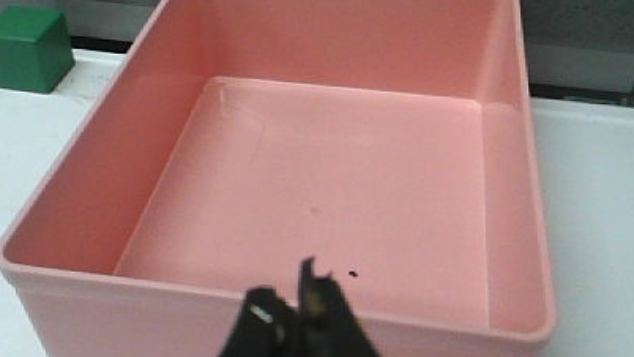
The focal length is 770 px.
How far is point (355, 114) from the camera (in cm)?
58.1
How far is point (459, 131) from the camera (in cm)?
56.4
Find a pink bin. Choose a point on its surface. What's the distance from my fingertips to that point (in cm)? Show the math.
Where the fingertips would meet: at (300, 345), depth: about 11.7 cm
Pink bin: at (294, 111), depth: about 58.6 cm
Ahead = object depth - fingertip depth = 58.6 - 11.7 = 46.9 cm
Right of the fingertips: about 0.7 cm
Down from the fingertips: about -4.7 cm
Total distance = sqrt(ahead^2 + right^2 + down^2) = sqrt(46.9^2 + 0.7^2 + (-4.7)^2) = 47.1 cm
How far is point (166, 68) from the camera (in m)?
0.525
